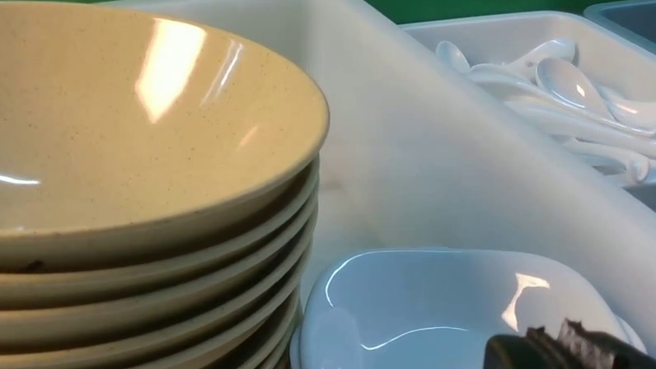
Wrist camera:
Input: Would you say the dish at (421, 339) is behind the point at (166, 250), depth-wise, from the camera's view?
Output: Yes.
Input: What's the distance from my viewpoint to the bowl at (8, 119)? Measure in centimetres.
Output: Approx. 34.5 cm.
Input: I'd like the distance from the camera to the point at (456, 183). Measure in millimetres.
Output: Approx. 439 mm.
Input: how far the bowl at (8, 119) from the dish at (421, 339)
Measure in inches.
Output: Approx. 8.6 in.
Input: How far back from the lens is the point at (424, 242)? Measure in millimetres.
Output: Approx. 481 mm.
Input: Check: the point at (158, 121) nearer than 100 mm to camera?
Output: No.
